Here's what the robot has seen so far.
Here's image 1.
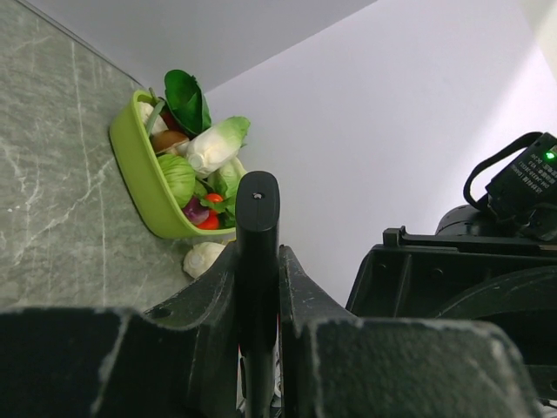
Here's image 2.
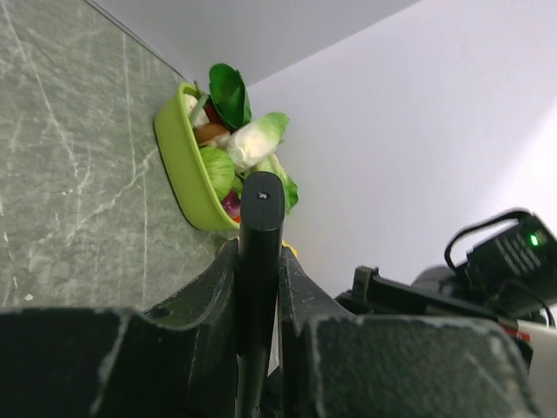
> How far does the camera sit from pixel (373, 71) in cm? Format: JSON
{"result_cm": 84.4}
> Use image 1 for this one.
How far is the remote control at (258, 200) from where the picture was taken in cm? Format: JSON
{"result_cm": 10.5}
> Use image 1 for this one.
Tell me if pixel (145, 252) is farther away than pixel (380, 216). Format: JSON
{"result": false}
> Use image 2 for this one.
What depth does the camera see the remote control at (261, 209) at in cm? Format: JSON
{"result_cm": 10.0}
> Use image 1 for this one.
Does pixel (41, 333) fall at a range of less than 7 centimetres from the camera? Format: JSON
{"result": true}
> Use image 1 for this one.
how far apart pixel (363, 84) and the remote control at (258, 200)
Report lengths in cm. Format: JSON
{"result_cm": 83.1}
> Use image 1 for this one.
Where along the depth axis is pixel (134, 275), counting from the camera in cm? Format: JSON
{"result_cm": 49.0}
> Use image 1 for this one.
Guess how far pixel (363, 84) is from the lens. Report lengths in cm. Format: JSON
{"result_cm": 84.3}
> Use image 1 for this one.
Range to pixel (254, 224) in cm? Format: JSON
{"result_cm": 9.6}
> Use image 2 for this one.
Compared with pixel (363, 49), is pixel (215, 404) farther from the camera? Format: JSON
{"result": false}
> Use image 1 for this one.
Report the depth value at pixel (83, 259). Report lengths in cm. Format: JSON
{"result_cm": 41.6}
